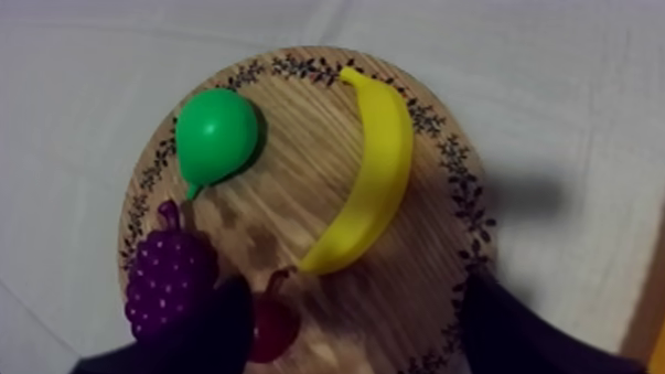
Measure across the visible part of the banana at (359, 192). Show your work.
Real size ≈ 12.5 cm
Edges: (343, 267), (383, 83)
Size in the image = √((383 − 343)² + (267 − 83)²) = 188 px
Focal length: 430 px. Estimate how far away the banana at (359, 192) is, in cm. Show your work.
Depth = focal length × real size / size in the image = 430 × 12.5 / 188 = 28.6 cm
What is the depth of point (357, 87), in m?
0.287
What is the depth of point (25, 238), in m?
0.366
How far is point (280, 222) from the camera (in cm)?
31.1
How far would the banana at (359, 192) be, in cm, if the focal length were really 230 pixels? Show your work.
Depth = focal length × real size / size in the image = 230 × 12.5 / 188 = 15.3 cm
